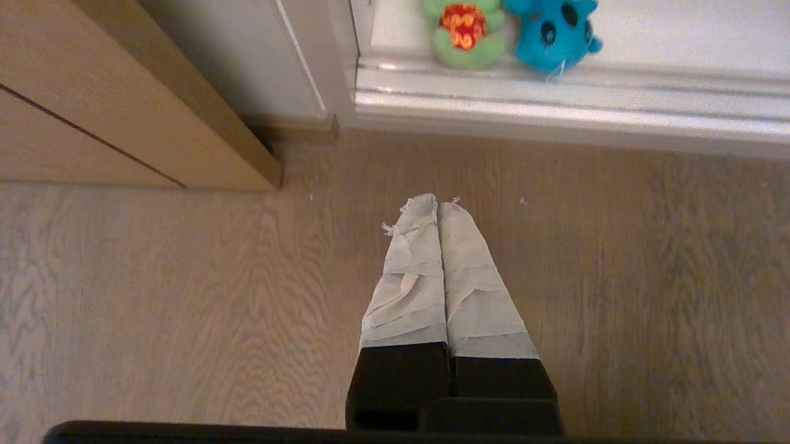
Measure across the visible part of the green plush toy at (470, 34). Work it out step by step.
Real size ≈ 10.2 cm
Edges: (434, 34), (502, 34)
Apparent size = 502 - 434 = 68 px
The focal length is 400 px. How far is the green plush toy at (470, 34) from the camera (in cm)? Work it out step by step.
Depth = focal length · real size / apparent size = 400 · 10.2 / 68 = 60.0 cm
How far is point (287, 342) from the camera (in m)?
0.643
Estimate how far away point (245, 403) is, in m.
0.630
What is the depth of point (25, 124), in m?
0.434
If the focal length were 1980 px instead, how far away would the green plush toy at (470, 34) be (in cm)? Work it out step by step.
Depth = focal length · real size / apparent size = 1980 · 10.2 / 68 = 297.0 cm
